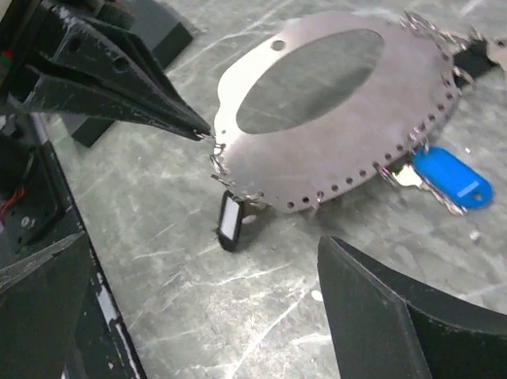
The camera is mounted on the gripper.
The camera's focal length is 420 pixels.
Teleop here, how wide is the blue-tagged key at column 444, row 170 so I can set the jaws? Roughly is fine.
21 mm.
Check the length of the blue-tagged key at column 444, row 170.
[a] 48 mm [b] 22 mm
[a] 48 mm
